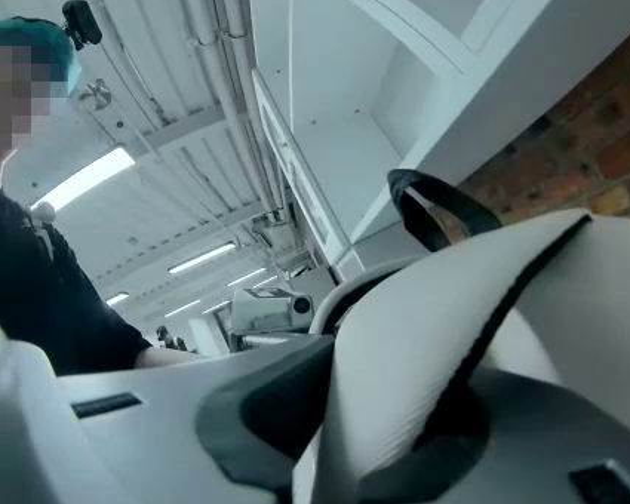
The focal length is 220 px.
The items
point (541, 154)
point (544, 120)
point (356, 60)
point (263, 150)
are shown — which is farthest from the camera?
point (263, 150)

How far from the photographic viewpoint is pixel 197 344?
5.090m

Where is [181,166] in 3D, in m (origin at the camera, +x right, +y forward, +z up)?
(-1.420, 2.131, 0.851)

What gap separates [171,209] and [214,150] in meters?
1.128

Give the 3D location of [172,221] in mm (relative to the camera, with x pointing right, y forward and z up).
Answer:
(-2016, 2964, 387)

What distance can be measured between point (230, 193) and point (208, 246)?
1233 millimetres

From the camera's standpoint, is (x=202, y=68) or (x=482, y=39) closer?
(x=482, y=39)

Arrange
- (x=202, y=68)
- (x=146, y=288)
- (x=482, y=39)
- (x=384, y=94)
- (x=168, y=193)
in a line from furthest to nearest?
(x=146, y=288), (x=168, y=193), (x=202, y=68), (x=384, y=94), (x=482, y=39)

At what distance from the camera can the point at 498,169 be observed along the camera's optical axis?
0.338 m

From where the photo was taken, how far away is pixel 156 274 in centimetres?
378.1

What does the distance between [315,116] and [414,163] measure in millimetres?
414

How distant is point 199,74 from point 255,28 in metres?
1.308

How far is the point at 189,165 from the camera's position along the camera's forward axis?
2.131 m

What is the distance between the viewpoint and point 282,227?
4.022 meters

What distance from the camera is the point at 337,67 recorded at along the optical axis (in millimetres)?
368

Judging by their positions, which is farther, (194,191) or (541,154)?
(194,191)

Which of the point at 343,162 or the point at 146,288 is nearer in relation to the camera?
the point at 343,162

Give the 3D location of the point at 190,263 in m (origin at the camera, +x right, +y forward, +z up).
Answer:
(-1.987, 3.459, -0.201)

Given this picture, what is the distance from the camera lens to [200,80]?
4.482 feet

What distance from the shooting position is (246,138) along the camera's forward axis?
1.704m

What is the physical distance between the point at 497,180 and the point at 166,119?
87.12 inches

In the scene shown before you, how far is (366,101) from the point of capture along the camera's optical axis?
502 mm

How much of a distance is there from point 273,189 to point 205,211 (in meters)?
1.233
